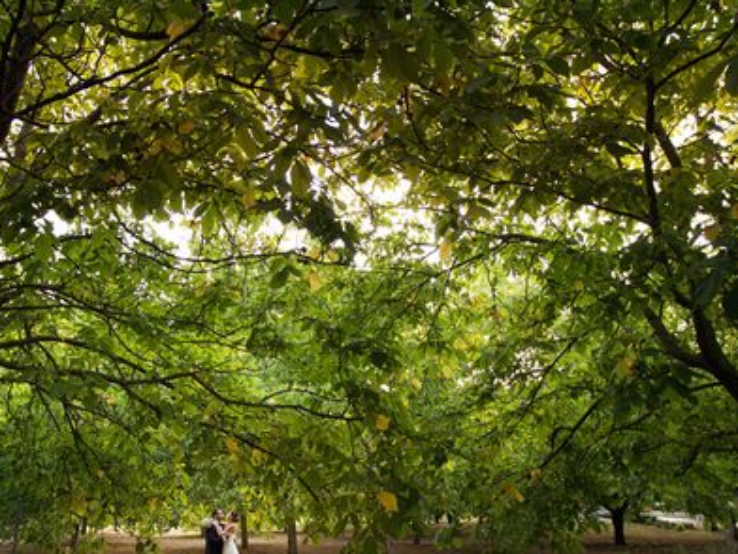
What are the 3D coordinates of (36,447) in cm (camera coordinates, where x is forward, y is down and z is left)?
(818, 211, 410)

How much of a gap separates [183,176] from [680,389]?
3023 mm

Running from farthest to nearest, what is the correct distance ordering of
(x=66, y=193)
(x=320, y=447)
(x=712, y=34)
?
1. (x=712, y=34)
2. (x=320, y=447)
3. (x=66, y=193)

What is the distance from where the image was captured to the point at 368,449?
163 inches

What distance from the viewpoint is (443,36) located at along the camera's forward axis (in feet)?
8.74

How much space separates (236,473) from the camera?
17.5ft

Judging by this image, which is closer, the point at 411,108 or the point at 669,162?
the point at 411,108

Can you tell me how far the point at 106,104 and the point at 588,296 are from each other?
480 centimetres

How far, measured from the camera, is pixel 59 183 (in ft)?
10.8

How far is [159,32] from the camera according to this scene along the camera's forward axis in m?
3.49

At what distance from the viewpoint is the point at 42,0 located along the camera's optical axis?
3704mm

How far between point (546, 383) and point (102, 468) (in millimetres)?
4967

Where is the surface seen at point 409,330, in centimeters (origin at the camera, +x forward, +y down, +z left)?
(792, 63, -46)

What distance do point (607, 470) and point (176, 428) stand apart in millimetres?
4667

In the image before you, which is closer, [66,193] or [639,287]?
[66,193]

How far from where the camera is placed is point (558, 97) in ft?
11.0

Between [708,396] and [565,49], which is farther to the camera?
[708,396]

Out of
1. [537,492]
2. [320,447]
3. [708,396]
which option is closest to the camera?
[320,447]

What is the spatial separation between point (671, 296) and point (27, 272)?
5.36 meters

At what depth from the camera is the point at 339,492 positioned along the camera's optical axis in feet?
12.9

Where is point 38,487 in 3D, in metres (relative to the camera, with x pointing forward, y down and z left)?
(7.46, 2.37, 3.73)

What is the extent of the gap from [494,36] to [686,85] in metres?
1.27

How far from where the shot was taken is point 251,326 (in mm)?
6501
